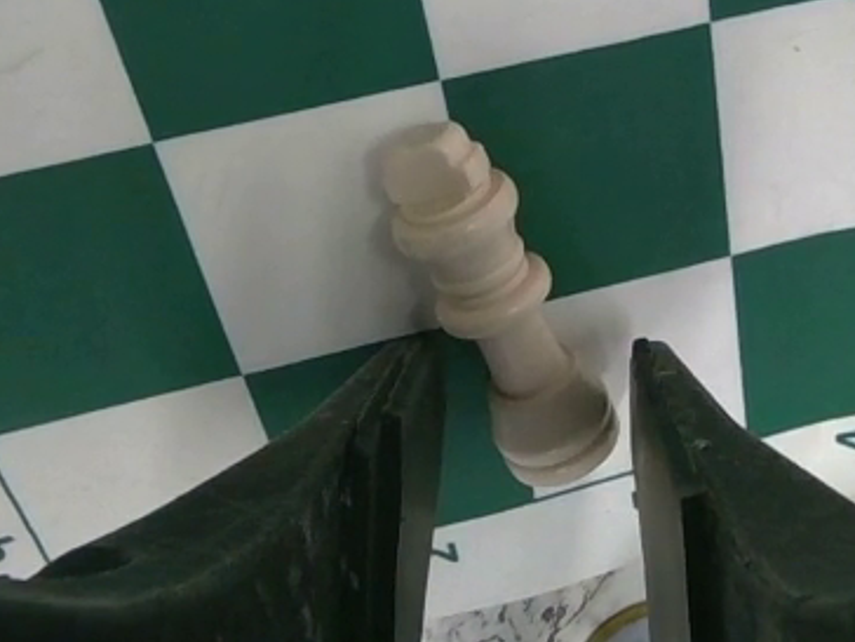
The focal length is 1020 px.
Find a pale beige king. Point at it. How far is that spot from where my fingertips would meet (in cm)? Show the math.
Where the fingertips would meet: pixel (530, 360), depth ≈ 14.9 cm
Pale beige king: pixel (489, 276), depth ≈ 13.8 cm
Forward = object depth − fingertip depth = 13.8 − 14.9 = -1.1 cm
Right of the fingertips ≈ -0.5 cm
Down from the fingertips ≈ -1.3 cm
Straight-line distance = √(forward² + right² + down²) = √((-1.1)² + (-0.5)² + (-1.3)²) = 1.8 cm
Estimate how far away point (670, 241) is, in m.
0.151
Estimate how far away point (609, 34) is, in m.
0.135
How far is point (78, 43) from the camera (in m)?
0.121
